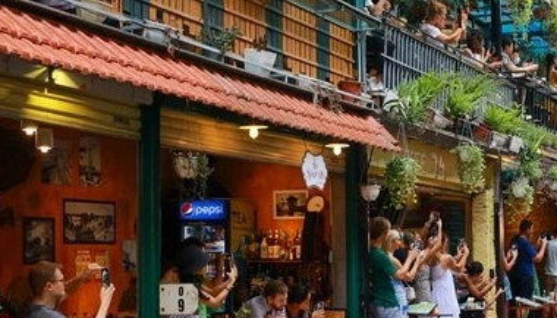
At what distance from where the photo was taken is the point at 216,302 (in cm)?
1142

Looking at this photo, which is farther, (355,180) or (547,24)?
(547,24)

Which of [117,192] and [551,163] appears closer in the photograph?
[117,192]

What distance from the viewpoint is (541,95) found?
2311cm

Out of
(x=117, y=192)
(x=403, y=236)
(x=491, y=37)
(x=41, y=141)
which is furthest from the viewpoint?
(x=491, y=37)

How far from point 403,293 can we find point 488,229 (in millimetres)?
4804

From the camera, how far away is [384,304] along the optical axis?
47.3 ft

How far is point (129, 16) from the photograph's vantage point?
9.87 metres

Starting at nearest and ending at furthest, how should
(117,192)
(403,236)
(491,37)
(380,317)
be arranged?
(117,192) → (380,317) → (403,236) → (491,37)

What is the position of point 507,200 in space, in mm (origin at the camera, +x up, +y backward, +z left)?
(-703, -20138, -3923)

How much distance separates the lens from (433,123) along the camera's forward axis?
16017 millimetres

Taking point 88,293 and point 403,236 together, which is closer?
point 88,293

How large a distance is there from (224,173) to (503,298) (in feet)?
20.9

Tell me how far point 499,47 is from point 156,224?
12.1 meters

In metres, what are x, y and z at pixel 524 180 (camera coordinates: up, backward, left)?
(-0.37, -19.77, -4.13)

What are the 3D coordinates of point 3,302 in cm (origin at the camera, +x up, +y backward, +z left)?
(-127, -1086, 242)

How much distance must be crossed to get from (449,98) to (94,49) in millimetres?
8919

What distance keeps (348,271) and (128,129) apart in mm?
4953

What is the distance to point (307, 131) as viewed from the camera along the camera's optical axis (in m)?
11.5

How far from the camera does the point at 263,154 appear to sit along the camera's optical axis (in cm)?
1273

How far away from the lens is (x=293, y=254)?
15.0 meters

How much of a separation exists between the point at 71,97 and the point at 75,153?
218cm

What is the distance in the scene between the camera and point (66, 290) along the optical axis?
1054 centimetres
